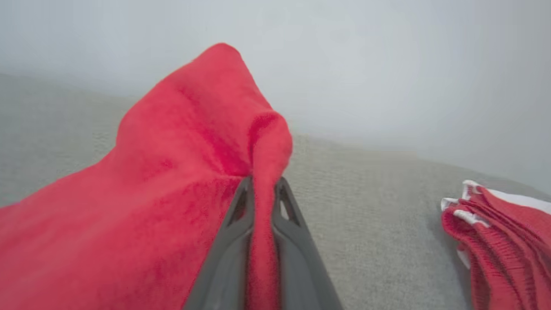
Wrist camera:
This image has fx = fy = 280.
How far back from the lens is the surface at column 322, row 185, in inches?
10.1 in.
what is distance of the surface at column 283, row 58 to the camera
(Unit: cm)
I'd estimate 42.5 cm.
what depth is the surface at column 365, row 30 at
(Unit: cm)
Roughly 38.1 cm from the viewpoint.
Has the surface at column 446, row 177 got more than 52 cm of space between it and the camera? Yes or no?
no
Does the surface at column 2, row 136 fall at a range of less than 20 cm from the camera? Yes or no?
no
